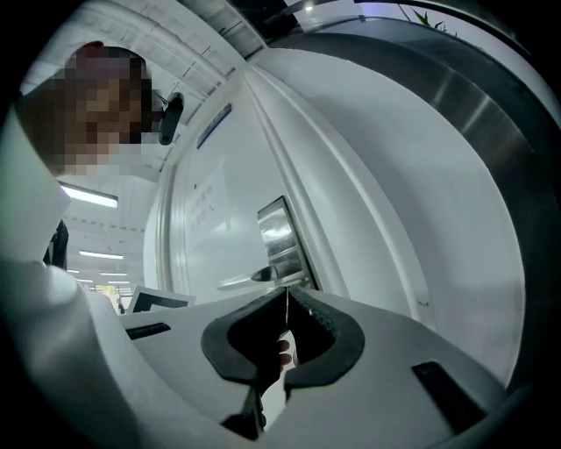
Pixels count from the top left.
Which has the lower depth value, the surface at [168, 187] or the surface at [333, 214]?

the surface at [333, 214]

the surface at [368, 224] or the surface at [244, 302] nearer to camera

the surface at [244, 302]

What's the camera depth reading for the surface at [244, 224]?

298 mm

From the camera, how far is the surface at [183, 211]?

532 mm

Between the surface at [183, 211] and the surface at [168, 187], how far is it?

401 mm

